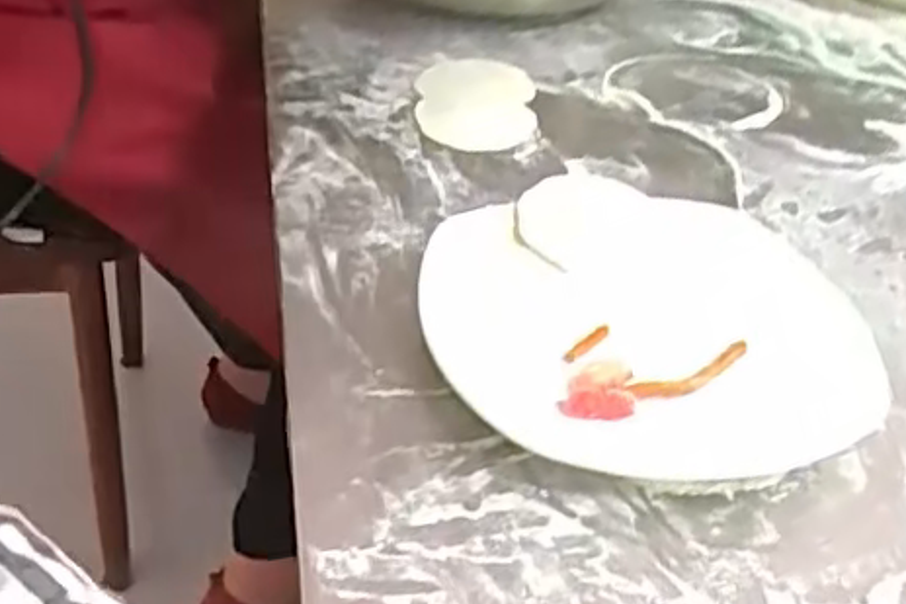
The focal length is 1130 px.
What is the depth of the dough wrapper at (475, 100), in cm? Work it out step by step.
Endpoints: (414, 116), (536, 117)
Actual size ≈ 7.3 cm
Size in pixels = sqrt((536 - 414)^2 + (117 - 116)^2) = 122 px
Distance = focal length * actual size / size in pixels = 1130 * 7.3 / 122 = 67.6 cm
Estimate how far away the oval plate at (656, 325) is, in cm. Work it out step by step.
Endpoints: (426, 348), (879, 348)
Actual size ≈ 19.2 cm
Size in pixels = 879 - 426 = 453 px
Distance = focal length * actual size / size in pixels = 1130 * 19.2 / 453 = 47.9 cm
